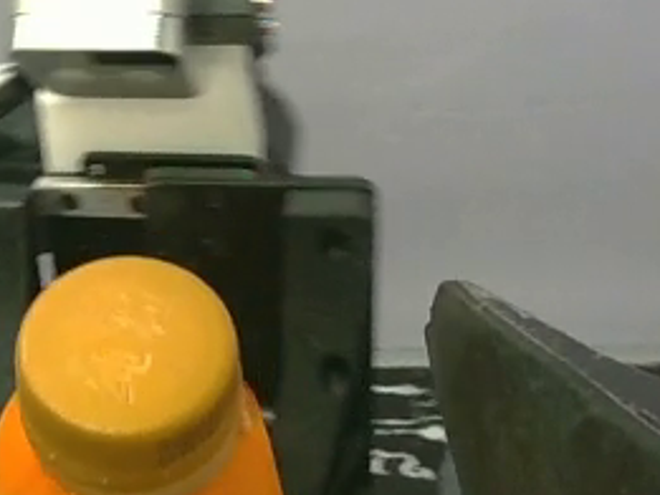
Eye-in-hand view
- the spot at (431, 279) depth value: 918 mm.
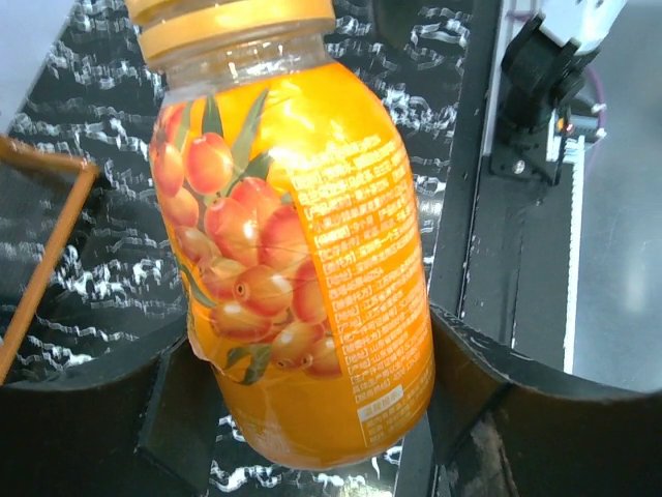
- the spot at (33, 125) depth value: 652 mm.
